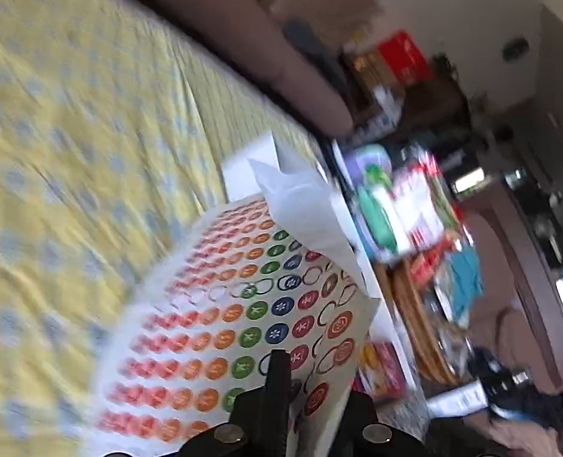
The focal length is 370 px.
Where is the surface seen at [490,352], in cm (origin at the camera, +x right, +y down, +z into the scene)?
(114.5, 65.4, 170.0)

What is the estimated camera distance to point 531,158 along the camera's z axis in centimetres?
341.5

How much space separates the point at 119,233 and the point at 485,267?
2028 millimetres

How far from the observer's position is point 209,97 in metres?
0.48

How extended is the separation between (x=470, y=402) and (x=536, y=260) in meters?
1.75

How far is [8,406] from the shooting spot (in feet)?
0.40

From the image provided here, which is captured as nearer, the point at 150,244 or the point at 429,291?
the point at 150,244

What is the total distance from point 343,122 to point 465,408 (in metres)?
1.32

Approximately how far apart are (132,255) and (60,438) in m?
0.14

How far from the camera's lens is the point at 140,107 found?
1.090ft

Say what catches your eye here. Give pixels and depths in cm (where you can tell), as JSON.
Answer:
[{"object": "cluttered shelf", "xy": [415, 243], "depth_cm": 86.2}, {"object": "sticker sheet", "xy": [241, 321]}]

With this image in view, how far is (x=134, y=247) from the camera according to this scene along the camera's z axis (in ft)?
0.82

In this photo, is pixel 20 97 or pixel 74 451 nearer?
pixel 74 451

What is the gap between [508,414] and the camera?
1.26 meters

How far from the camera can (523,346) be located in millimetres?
1686

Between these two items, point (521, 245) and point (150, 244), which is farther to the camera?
point (521, 245)

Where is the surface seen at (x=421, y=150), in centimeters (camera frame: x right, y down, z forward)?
(40.2, -23.5, 101.1)

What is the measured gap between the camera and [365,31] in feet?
6.76
